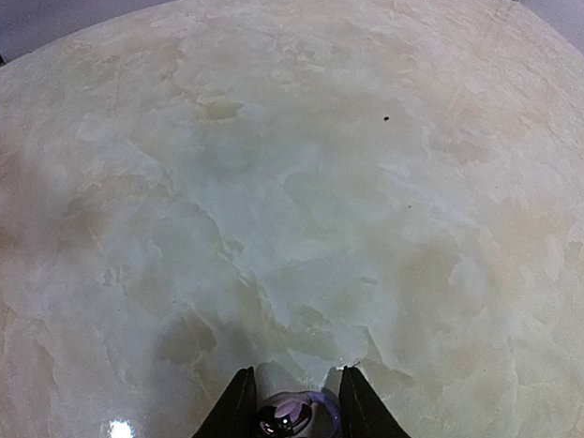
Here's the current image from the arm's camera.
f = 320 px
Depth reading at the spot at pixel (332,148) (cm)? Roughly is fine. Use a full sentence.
From the lens, the spot at pixel (332,148) is about 15 cm away.

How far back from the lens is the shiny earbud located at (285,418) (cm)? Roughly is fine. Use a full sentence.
Seen from the camera, the shiny earbud located at (285,418) lies at a depth of 8 cm.

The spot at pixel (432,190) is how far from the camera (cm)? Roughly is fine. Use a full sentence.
The distance between the lens and the spot at pixel (432,190) is 14 cm.

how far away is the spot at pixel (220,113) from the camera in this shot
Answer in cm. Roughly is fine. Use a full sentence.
The scene depth at the spot at pixel (220,113) is 16 cm.

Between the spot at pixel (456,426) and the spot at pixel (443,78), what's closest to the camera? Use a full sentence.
Of the spot at pixel (456,426) and the spot at pixel (443,78), the lower depth value goes to the spot at pixel (456,426).

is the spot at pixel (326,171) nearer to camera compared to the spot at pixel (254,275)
no

